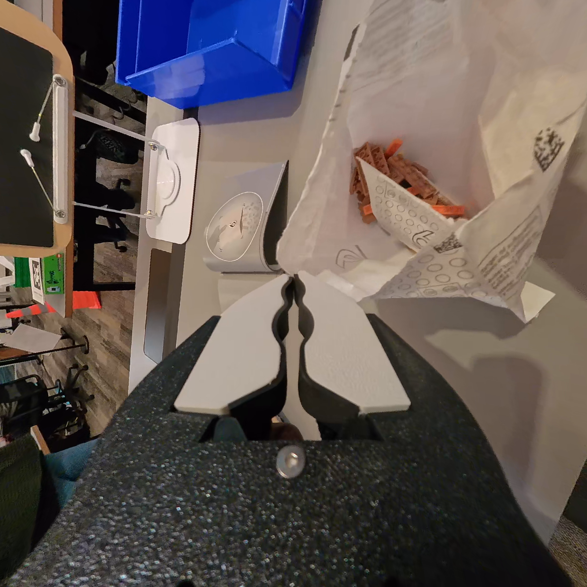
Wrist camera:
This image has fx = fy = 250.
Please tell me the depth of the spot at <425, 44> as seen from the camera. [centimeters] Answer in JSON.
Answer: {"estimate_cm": 13.2}
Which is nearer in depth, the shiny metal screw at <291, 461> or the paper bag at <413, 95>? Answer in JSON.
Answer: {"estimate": "shiny metal screw"}
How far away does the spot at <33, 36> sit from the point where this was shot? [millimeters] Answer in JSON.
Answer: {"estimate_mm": 348}
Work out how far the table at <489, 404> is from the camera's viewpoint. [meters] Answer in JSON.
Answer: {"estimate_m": 0.226}
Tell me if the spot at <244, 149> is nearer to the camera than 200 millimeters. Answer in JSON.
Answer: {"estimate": false}
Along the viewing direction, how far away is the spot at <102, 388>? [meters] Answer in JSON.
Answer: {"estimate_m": 2.981}
